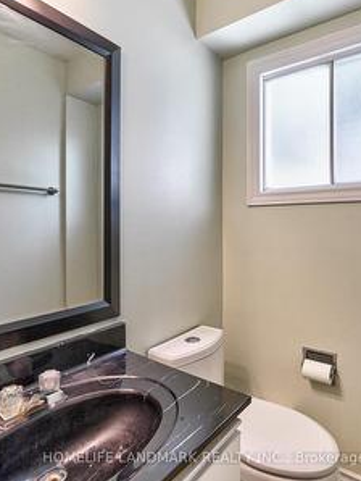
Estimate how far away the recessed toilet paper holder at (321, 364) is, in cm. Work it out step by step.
Edges: (318, 349), (318, 383)
Actual size ≈ 16.9 cm
Apparent size = 383 − 349 = 34 px
Focal length ≈ 310 px
Distance from the camera = focal length × actual size / apparent size = 310 × 16.9 / 34 = 154.1 cm
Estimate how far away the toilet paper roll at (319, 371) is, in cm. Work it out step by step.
Edges: (301, 368), (333, 376)
Actual size ≈ 16.3 cm
Apparent size = √((333 − 301)² + (376 − 368)²) = 33 px
Distance from the camera = focal length × actual size / apparent size = 310 × 16.3 / 33 = 153.1 cm
